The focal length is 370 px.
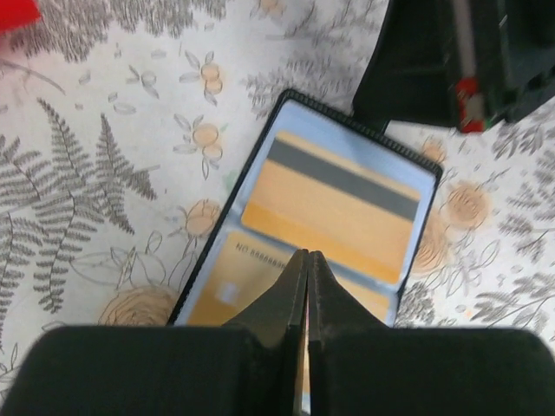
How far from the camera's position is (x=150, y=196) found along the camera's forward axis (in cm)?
18.7

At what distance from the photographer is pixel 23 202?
0.582ft

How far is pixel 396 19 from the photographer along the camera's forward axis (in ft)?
0.52

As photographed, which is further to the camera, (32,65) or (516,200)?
(516,200)

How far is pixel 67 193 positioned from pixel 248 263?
0.09m

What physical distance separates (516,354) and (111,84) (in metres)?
0.21

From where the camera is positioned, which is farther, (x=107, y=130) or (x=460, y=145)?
(x=460, y=145)

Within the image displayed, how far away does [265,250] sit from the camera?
18.4cm

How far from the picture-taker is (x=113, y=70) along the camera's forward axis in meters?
0.20

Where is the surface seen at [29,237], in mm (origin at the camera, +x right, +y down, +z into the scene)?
(-108, 13, 175)

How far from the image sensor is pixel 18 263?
171mm

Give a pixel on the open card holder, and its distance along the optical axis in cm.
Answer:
[336,199], 19.0 cm

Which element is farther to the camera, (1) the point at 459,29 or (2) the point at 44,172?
(2) the point at 44,172

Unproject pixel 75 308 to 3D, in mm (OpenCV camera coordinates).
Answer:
(-88, 44, 171)

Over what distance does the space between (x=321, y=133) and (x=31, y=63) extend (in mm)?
145

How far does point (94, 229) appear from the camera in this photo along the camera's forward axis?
7.07 inches

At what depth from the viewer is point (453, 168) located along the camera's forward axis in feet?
0.72

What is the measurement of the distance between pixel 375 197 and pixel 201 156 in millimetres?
93
